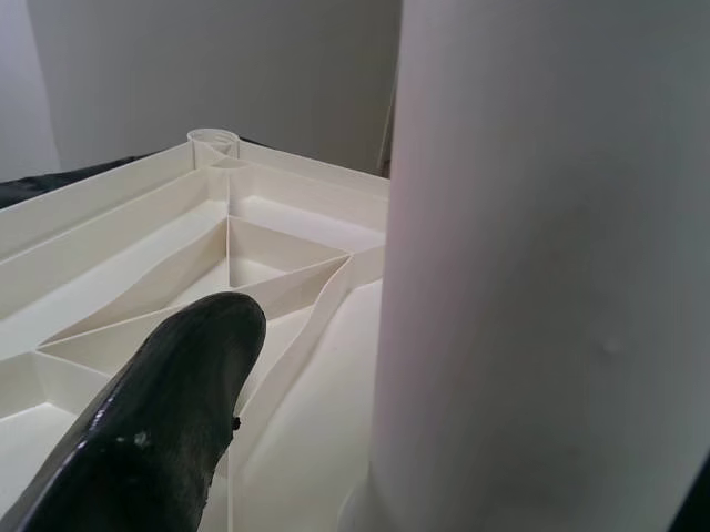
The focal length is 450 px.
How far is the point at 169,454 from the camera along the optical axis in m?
0.061

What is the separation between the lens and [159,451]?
0.195 feet

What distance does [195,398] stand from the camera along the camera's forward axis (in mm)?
68

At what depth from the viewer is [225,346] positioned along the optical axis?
0.079 meters

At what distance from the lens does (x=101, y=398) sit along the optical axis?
2.42 inches

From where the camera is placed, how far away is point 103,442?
56 millimetres

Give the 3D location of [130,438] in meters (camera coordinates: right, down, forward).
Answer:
(-0.029, 0.023, 0.057)

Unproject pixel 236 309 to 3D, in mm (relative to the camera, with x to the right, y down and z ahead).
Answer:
(-23, 10, 87)

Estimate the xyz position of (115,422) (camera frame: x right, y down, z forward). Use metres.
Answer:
(-0.031, 0.021, 0.058)

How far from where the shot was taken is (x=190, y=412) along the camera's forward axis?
6.6 cm

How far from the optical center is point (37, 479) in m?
0.055

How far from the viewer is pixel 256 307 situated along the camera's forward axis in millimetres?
96
